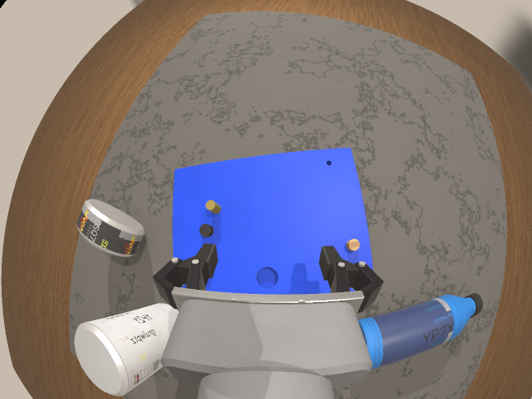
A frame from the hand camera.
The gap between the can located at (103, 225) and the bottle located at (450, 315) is 24.4 centimetres.
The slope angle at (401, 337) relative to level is 21°.
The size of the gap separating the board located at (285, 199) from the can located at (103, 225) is 3.6 centimetres.
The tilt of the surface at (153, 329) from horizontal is 90°.
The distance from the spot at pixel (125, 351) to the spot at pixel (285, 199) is 20.4 centimetres.
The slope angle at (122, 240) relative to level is 71°.
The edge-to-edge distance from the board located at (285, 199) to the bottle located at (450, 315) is 2.3 centimetres.
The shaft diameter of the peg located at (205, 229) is 1.3 centimetres.
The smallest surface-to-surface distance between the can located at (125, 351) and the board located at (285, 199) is 0.5 centimetres.
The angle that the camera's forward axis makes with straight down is 17°.
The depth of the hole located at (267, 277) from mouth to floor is 0.9 centimetres.
